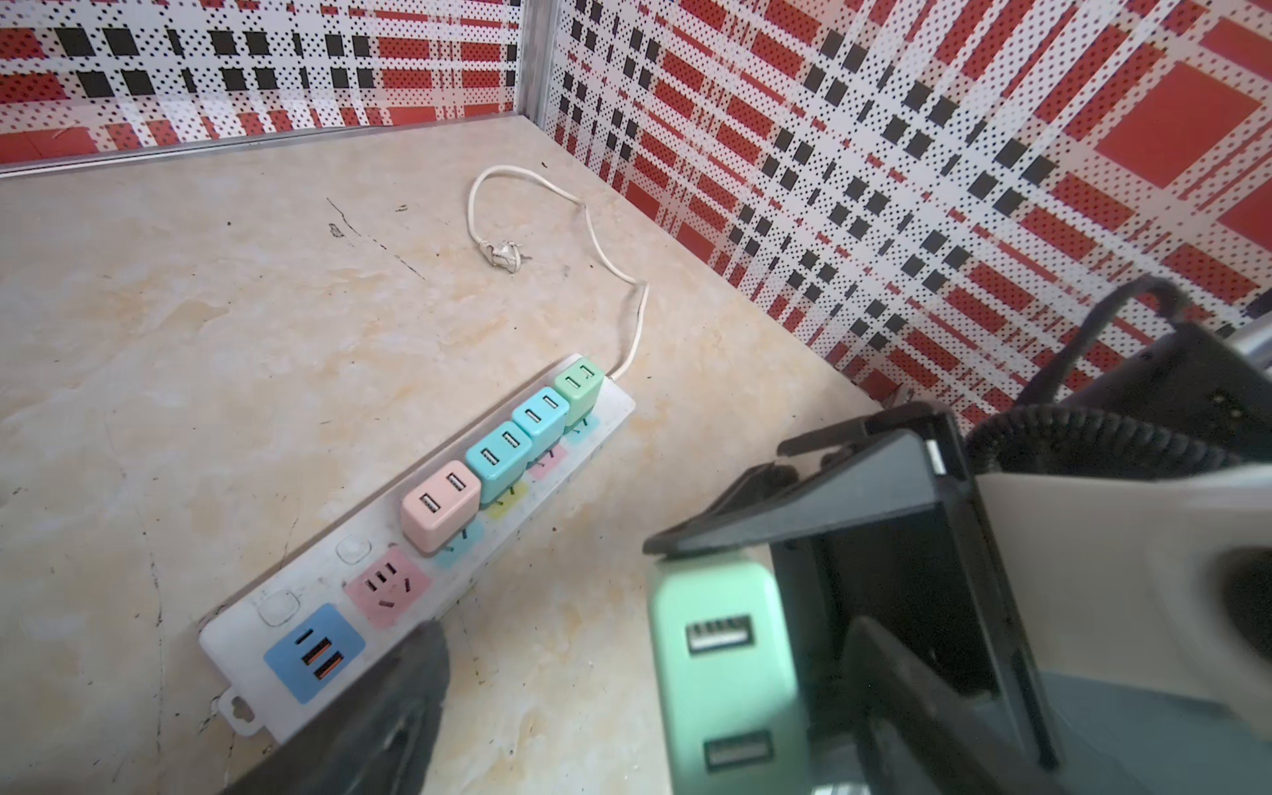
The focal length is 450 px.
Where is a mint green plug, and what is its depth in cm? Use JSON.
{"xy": [735, 724], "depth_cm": 9.1}
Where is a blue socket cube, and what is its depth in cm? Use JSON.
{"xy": [497, 459], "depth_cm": 28.7}
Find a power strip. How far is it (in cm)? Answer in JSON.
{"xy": [298, 638], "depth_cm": 23.9}
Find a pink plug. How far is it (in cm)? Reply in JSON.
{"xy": [439, 506], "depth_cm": 25.8}
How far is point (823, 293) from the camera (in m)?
0.650
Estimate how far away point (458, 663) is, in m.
0.280
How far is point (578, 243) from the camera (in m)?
0.580
